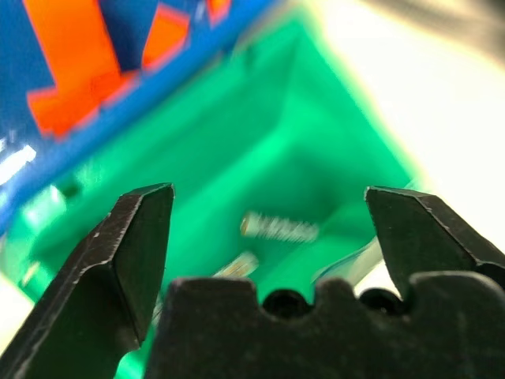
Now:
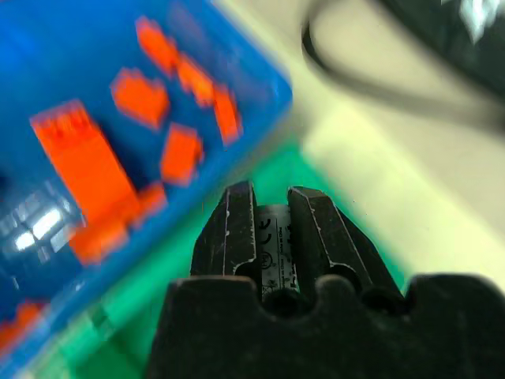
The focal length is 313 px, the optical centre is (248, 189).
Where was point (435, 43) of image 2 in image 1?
out of view
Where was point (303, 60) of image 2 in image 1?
out of view
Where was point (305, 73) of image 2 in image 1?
out of view
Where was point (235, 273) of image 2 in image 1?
on the gripper
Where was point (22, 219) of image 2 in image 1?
out of view
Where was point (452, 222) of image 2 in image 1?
[435, 140]
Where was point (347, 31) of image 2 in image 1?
out of view
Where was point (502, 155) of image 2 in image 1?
[490, 78]
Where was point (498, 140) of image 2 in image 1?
[489, 60]
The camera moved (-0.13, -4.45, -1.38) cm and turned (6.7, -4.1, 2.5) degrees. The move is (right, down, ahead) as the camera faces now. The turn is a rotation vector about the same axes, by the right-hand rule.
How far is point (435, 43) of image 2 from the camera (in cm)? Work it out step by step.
In image 1: out of view, so can't triangulate
Depth by eye ~ 25.4 cm
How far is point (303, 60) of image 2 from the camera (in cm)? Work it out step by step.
In image 1: out of view, so can't triangulate
Depth by eye ~ 25.2 cm
